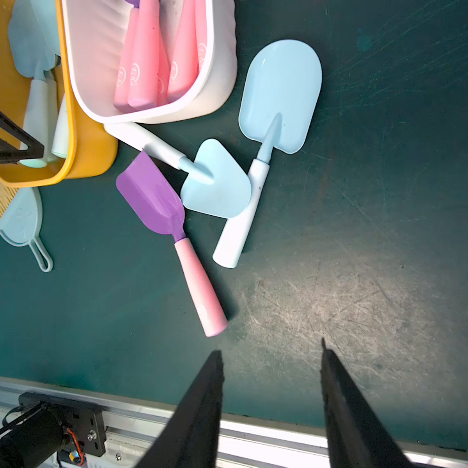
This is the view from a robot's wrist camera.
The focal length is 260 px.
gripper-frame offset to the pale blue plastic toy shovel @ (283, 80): 0.5 inches to the right, 3.5 inches up and 8.0 inches forward
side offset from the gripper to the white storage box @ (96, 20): 7.0 inches to the left
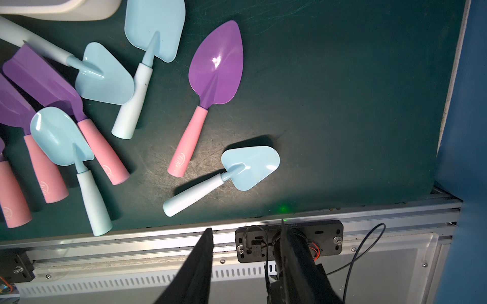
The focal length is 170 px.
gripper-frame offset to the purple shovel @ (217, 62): 1.5 inches to the left, 3.0 inches up and 7.8 inches forward
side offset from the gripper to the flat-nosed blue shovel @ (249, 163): 0.3 inches to the right
